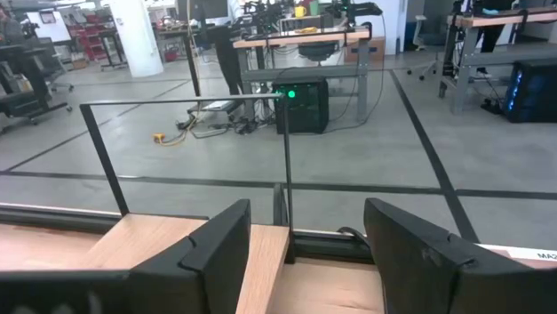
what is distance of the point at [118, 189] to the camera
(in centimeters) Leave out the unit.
34.6

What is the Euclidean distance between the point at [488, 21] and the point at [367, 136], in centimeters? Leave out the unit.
129.5

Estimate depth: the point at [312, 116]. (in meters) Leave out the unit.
2.571

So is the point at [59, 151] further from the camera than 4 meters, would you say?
no

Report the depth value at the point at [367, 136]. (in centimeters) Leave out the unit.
246.4

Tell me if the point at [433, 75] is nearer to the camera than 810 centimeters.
yes

